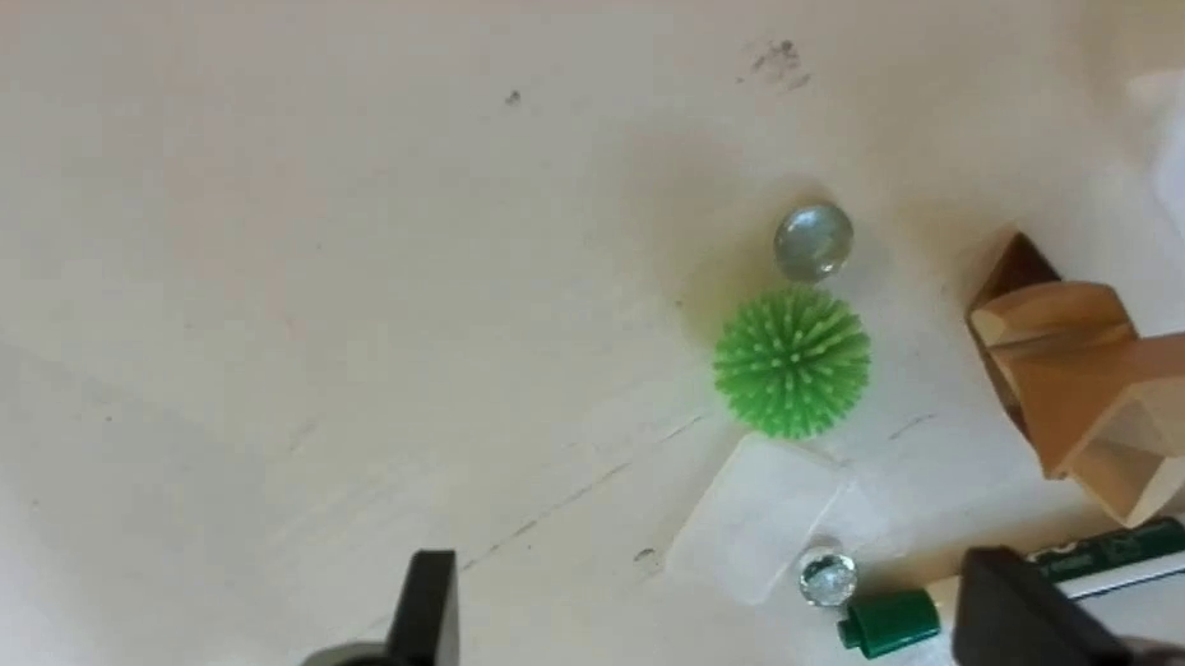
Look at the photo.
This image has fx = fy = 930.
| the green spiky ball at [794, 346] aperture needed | 0.04 m |
